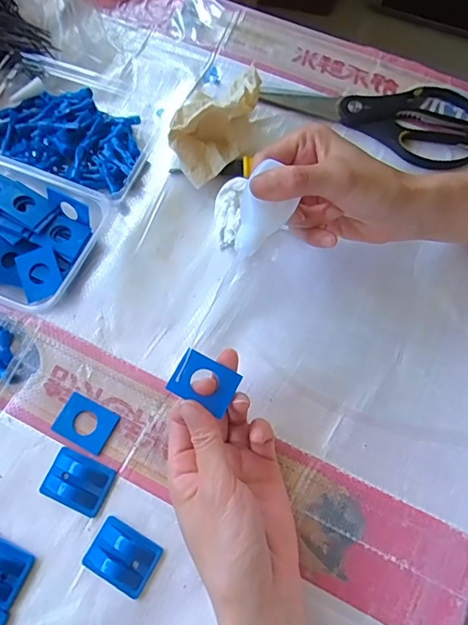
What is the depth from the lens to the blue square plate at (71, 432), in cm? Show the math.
Opposite edges: (61, 409), (109, 437)
Real size across the line of sight ≈ 4.1 cm
Size in the image = sqrt((109 - 61)^2 + (437 - 409)^2) = 56 px
Focal length ≈ 460 px
Distance from the camera = focal length * real size / size in the image = 460 * 4.1 / 56 = 33.7 cm
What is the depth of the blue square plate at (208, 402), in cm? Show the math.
Opposite edges: (176, 367), (233, 398)
Real size across the line of sight ≈ 4.2 cm
Size in the image = sqrt((233 - 176)^2 + (398 - 367)^2) = 65 px
Distance from the camera = focal length * real size / size in the image = 460 * 4.2 / 65 = 29.7 cm
